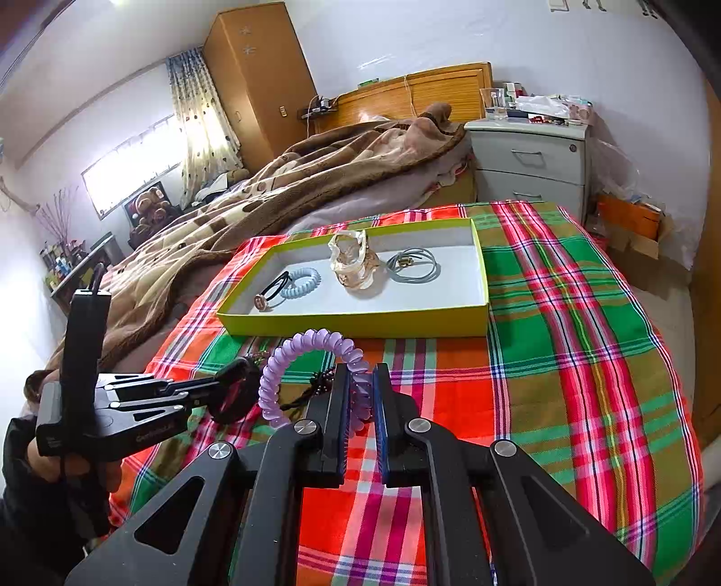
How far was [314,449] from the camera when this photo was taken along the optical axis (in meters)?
0.070

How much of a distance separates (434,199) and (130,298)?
1.002 meters

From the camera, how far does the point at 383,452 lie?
0.229 feet

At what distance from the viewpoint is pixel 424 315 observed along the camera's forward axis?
0.202 meters

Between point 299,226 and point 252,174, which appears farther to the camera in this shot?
point 252,174

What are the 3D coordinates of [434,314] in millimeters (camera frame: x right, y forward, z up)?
(56, 199, -8)

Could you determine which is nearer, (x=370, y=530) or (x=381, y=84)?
(x=370, y=530)

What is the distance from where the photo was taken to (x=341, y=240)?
324 mm

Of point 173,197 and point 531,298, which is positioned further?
point 173,197

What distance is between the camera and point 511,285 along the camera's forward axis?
0.785 ft

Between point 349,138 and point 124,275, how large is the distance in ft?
4.327

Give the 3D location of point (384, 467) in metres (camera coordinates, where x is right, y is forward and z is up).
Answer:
(0.007, 0.065, -0.044)

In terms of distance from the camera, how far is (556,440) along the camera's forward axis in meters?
0.125

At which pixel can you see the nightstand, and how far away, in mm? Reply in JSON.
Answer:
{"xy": [531, 153], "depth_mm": 612}

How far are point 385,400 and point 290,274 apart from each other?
28.8 cm

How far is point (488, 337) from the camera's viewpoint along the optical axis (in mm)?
203

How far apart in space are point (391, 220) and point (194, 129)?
2567 millimetres

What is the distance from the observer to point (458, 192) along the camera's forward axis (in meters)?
0.835
